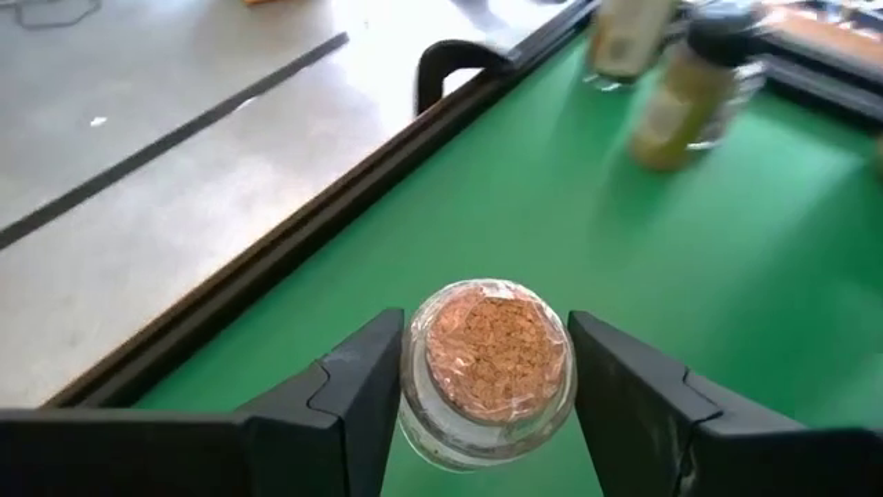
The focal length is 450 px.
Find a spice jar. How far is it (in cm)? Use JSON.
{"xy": [489, 367], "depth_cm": 8.5}
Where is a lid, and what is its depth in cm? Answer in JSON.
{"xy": [725, 21], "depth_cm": 24.4}
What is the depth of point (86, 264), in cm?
118.2
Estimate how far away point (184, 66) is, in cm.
167.8
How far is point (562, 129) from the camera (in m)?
0.344
